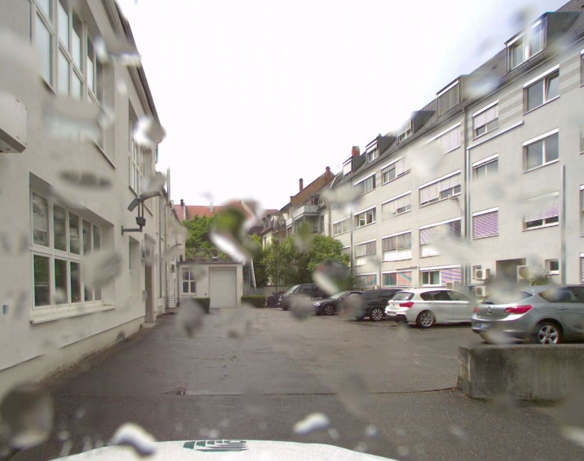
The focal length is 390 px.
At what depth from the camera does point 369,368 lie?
693 cm

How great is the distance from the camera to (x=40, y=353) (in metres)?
4.94

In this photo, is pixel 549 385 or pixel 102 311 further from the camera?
pixel 102 311

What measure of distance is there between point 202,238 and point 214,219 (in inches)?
153

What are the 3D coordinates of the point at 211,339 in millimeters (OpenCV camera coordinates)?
(-2294, 3005, 10432)

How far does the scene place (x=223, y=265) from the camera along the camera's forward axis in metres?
33.8

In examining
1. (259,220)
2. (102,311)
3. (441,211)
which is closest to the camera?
(102,311)

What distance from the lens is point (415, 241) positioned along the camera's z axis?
32876 millimetres

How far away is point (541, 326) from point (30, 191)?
1104 centimetres

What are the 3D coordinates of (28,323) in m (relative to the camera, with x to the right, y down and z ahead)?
(-3.68, 1.24, 4.68)

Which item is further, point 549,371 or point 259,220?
point 259,220

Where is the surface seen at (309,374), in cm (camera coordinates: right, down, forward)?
(26, 230, 621)

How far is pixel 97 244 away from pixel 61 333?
4.21 meters

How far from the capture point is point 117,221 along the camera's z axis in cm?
1005

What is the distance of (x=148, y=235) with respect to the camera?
14400 millimetres

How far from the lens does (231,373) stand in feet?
19.7

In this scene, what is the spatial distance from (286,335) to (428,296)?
626cm

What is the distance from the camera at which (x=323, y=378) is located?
5.97 m

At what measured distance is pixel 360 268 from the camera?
134 ft

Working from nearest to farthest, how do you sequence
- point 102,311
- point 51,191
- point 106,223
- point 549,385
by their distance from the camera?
point 549,385 → point 51,191 → point 102,311 → point 106,223

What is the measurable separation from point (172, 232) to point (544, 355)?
1080 inches

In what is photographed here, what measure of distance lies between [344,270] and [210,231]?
26802 mm

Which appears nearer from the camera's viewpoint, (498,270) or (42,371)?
(42,371)
